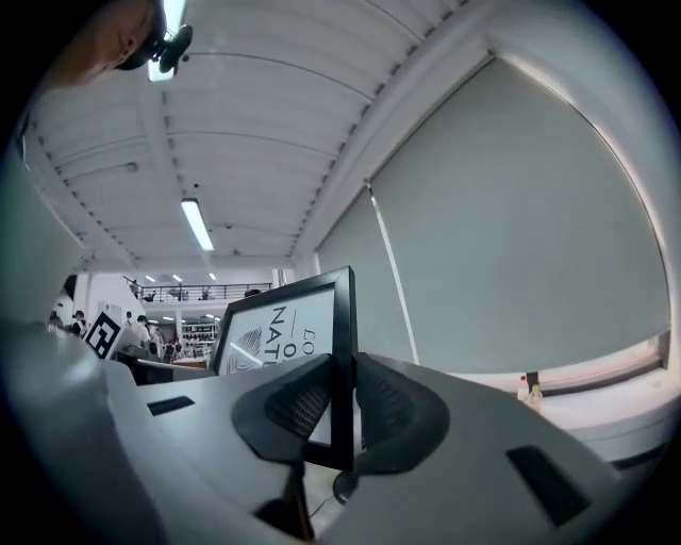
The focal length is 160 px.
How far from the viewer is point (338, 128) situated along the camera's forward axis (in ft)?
4.633

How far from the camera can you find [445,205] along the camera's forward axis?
1050 millimetres

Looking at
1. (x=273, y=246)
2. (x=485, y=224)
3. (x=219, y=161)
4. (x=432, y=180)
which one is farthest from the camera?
(x=273, y=246)

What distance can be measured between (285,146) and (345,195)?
0.969m

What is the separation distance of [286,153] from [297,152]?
0.415 feet

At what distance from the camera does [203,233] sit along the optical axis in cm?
195.5

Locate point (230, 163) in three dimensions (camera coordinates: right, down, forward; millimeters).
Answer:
(-1329, -1316, 1465)

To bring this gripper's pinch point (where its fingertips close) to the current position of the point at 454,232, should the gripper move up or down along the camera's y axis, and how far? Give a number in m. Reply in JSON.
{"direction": "up", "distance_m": 0.351}

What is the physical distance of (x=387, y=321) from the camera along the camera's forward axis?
1.633m

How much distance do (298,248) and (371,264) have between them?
89.97 inches

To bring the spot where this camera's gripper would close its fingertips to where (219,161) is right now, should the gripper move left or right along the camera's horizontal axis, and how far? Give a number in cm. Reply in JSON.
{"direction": "left", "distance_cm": 142.7}

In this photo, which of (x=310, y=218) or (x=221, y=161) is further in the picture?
(x=310, y=218)

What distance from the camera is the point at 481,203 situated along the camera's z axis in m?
0.820

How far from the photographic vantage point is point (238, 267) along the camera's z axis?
3484 mm

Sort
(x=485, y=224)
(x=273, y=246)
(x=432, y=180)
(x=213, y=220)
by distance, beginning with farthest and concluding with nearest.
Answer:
1. (x=273, y=246)
2. (x=213, y=220)
3. (x=432, y=180)
4. (x=485, y=224)

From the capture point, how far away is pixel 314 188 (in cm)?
222.9

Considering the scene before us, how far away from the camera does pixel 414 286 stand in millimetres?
1335

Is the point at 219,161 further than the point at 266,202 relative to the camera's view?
No

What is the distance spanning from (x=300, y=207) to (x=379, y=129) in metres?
1.692

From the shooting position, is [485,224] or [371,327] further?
[371,327]

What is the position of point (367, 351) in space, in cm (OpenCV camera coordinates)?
(32.8, 100.1, 193.4)

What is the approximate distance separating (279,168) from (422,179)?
168.3 centimetres

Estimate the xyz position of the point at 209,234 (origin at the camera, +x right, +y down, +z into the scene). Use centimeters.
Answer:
(-207.6, -61.1, 205.9)

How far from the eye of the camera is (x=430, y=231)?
3.876 ft

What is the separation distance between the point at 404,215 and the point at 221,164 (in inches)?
84.92

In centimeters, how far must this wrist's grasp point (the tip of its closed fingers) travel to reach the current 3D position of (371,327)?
188.3

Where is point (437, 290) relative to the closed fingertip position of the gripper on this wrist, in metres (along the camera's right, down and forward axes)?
(0.751, 0.074, 1.035)
